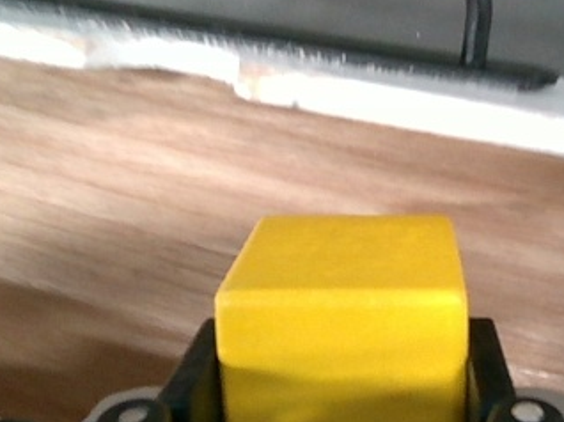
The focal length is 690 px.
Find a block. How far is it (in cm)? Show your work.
Position in the image: (341, 309)
Opposite edges: (220, 365), (465, 365)
Span in the image = 465 − 220 = 245 px
True span ≈ 4.8 cm
Distance = focal length × true span ÷ span in the image = 690 × 4.8 ÷ 245 = 13.5 cm
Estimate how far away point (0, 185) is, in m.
0.25
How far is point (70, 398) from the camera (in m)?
0.27
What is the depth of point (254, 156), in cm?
23.7
